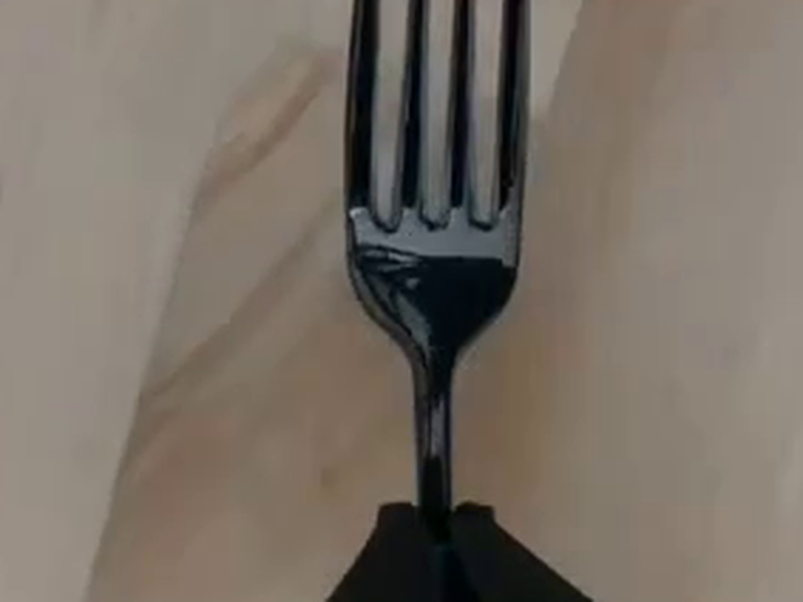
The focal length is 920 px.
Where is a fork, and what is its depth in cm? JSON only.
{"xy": [432, 251], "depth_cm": 11.2}
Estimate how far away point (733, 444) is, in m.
0.13
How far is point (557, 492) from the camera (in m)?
0.14
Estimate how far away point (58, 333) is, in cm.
13.4
